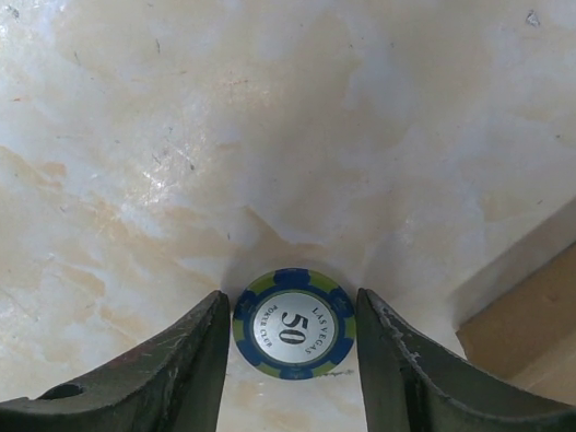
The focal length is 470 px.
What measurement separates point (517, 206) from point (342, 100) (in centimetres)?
6.1

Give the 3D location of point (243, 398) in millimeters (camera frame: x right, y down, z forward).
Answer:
(-15, 64, 163)

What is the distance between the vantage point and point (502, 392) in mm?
71

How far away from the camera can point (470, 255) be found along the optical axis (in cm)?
14.3

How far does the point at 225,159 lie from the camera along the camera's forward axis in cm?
13.7

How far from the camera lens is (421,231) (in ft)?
0.46

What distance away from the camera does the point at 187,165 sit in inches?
5.44

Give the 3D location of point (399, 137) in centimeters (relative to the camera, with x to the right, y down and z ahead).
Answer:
(3.2, -2.2, 13.3)

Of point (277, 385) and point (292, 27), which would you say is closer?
point (292, 27)

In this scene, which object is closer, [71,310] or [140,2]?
[140,2]

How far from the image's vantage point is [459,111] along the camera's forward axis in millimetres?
130

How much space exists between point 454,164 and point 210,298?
0.08m

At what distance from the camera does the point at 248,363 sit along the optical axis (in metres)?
0.16

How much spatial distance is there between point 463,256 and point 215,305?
3.00 inches

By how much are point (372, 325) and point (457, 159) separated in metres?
0.05

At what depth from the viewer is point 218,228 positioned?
0.471 ft

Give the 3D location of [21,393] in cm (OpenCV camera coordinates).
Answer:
(-9.3, 6.2, 16.5)

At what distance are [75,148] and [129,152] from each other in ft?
0.05

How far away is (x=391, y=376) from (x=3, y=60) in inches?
5.06

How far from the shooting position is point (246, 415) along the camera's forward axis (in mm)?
165
